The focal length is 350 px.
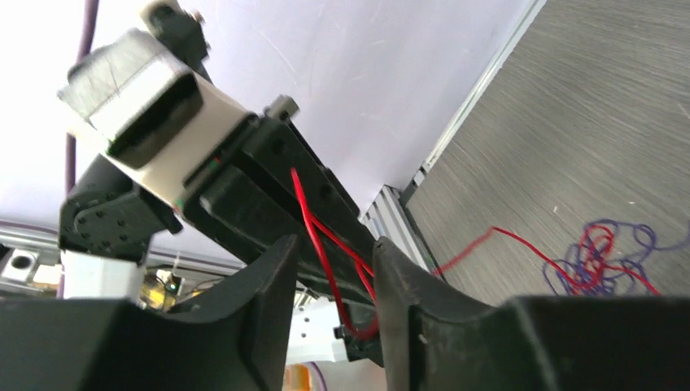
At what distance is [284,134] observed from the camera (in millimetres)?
163

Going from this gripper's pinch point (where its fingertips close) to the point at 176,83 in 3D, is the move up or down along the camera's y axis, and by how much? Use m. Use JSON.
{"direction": "up", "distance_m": 0.060}

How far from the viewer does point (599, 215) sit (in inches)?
12.92

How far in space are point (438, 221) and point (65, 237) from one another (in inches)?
17.62

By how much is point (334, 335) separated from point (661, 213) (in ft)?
1.059

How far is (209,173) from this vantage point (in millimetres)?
159

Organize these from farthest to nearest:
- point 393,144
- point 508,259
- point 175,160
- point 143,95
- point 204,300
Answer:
1. point 393,144
2. point 508,259
3. point 175,160
4. point 143,95
5. point 204,300

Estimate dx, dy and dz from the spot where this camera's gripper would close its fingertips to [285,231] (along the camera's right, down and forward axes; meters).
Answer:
(-0.023, -0.003, 0.018)

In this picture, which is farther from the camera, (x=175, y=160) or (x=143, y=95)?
(x=175, y=160)

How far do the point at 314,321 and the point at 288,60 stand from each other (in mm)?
377

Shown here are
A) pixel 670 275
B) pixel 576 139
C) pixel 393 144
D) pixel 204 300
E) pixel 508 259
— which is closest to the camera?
pixel 204 300

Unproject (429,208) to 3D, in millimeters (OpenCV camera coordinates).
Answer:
(141, 14, 561)

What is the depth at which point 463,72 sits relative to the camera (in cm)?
59.4

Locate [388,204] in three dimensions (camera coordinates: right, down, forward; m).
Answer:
(0.092, 0.010, 0.680)

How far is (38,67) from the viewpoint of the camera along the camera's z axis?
1.616 ft

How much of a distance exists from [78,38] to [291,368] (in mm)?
687

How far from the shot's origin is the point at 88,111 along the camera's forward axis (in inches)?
4.63

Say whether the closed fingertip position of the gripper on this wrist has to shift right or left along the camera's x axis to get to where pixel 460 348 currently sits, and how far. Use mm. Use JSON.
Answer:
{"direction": "right", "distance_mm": 20}

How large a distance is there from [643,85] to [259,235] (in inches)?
14.86

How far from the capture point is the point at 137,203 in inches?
9.16

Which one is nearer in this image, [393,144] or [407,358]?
[407,358]

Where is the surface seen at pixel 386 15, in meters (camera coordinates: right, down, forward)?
(0.069, -0.273, 0.520)

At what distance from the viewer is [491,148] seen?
473 mm

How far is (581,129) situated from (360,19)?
0.331 meters

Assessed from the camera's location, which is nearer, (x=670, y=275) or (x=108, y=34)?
(x=670, y=275)

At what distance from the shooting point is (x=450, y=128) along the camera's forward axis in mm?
587

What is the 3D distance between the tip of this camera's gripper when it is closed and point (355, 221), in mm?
30
